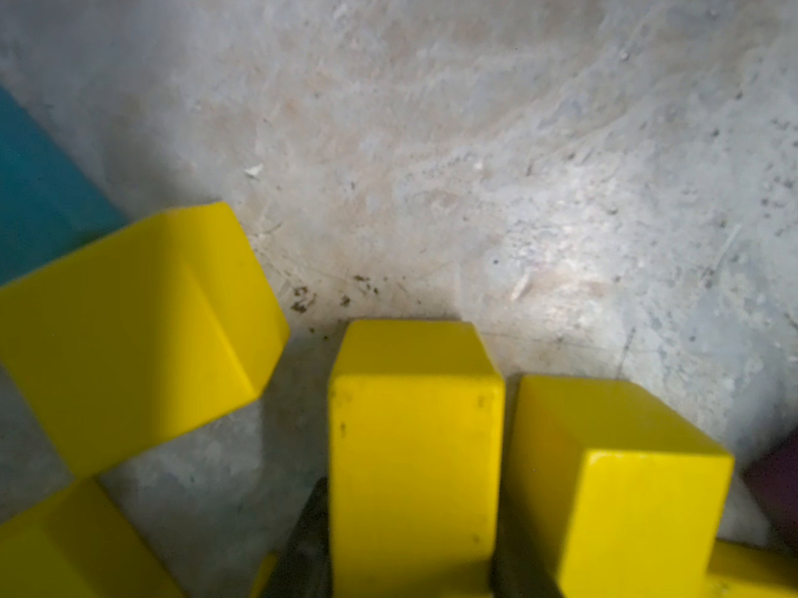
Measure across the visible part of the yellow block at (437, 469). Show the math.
Physical size ≈ 2.8 cm
Endpoints: (329, 469), (500, 469)
Size in pixels = 500 - 329 = 171 px
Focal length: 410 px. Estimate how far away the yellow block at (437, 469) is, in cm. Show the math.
Depth = focal length × physical size / size in pixels = 410 × 2.8 / 171 = 6.7 cm
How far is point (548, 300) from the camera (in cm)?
9.6
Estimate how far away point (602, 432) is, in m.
0.08
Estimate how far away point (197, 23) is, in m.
0.08
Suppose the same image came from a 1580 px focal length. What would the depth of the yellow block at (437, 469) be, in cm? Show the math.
Depth = focal length × physical size / size in pixels = 1580 × 2.8 / 171 = 25.9 cm
